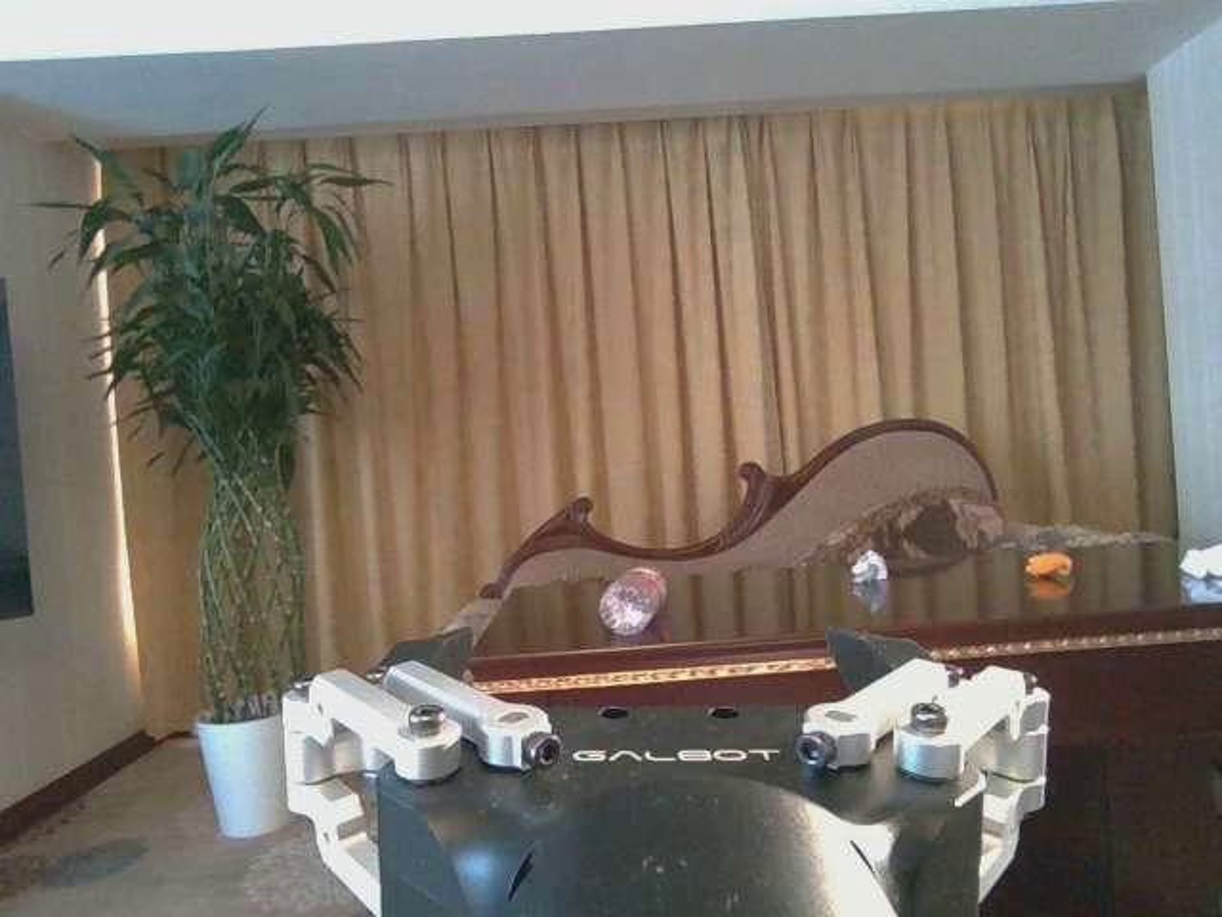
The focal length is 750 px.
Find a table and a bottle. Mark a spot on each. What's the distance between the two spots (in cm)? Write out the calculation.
Table: at (766, 612), depth ≈ 95.1 cm
Bottle: at (634, 600), depth ≈ 90.2 cm
Difference across the image ≈ 17.0 cm
Depth difference = 95.1 - 90.2 = 4.9 cm
Distance = √(difference across the image² + depth difference²) = √(17.0² + 4.9²) = 17.7 cm
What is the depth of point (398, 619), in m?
2.934
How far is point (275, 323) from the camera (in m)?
2.222
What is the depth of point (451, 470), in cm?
295.2
